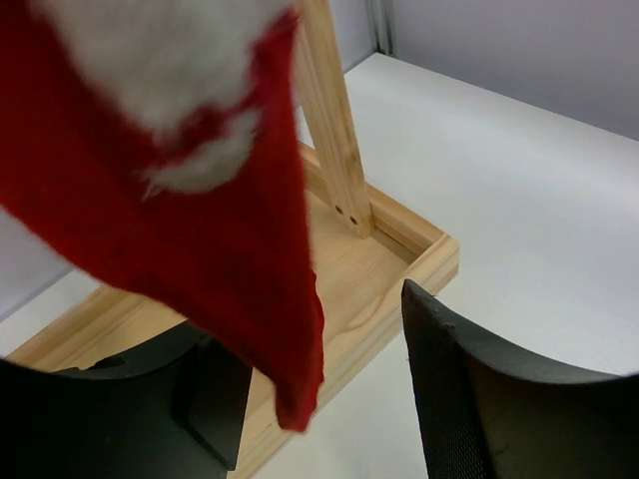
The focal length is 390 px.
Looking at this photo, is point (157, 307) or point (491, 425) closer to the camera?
point (491, 425)

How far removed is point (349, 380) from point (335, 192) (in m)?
0.177

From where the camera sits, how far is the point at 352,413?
31.8 cm

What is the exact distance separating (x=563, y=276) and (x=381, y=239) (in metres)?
0.168

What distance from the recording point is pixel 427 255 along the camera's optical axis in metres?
0.329

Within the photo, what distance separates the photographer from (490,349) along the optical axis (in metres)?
0.083

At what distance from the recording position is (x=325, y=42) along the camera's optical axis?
251mm

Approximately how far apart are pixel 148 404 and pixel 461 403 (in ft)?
0.193

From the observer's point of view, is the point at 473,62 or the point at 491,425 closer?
the point at 491,425

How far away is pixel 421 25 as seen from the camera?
0.593 m

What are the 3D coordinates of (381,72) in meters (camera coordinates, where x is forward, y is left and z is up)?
(0.605, -0.089, 0.261)

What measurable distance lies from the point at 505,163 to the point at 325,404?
1.059ft

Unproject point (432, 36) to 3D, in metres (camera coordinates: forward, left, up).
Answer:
(0.588, -0.164, 0.310)

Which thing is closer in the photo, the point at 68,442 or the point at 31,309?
the point at 68,442

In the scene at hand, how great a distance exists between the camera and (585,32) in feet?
1.397

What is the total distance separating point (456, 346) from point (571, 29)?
50.2 centimetres

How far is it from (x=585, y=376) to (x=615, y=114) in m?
0.515

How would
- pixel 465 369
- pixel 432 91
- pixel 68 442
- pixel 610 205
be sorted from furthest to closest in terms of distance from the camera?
1. pixel 432 91
2. pixel 610 205
3. pixel 465 369
4. pixel 68 442

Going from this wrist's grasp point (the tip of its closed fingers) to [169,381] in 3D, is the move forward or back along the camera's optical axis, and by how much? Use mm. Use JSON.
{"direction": "back", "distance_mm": 81}

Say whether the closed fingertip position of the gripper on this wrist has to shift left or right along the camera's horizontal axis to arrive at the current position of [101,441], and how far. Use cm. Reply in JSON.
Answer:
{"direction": "left", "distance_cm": 3.3}

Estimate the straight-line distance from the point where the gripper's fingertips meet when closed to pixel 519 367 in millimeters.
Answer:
86

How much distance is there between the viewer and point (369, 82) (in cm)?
59.8

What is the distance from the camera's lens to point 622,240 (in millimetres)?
350

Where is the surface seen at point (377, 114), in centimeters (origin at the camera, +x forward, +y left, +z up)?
(54.4, -7.4, 17.6)

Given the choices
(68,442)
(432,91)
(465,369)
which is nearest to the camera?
(68,442)

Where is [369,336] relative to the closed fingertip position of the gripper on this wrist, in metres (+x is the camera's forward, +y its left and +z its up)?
(0.164, -0.035, -0.058)

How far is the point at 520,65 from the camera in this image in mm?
506
